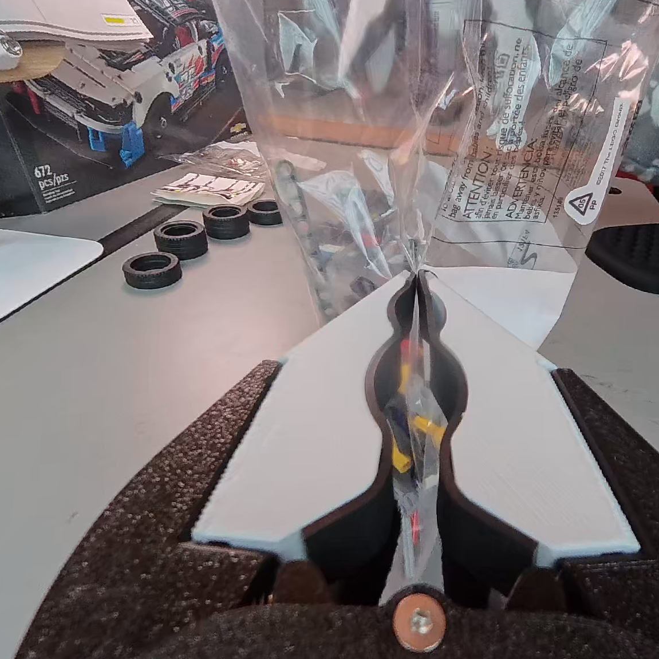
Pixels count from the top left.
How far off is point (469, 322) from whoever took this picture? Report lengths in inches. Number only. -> 4.2
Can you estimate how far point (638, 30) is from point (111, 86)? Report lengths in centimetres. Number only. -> 59.6
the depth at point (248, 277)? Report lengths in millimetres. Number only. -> 432
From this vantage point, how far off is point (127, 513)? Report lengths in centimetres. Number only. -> 7.4
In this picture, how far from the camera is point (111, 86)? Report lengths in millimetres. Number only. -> 579
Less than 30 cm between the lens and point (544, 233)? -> yes
